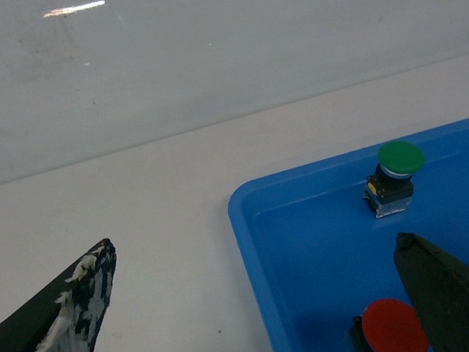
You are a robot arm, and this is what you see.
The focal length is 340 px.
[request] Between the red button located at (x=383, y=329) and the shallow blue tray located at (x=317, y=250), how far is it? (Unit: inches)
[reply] Approximately 4.9 in.
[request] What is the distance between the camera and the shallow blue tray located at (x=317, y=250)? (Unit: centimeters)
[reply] The depth is 33.2 cm.
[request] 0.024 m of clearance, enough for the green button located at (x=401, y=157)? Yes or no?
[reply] No.
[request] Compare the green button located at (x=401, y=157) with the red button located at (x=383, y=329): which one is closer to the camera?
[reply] Going with the red button.
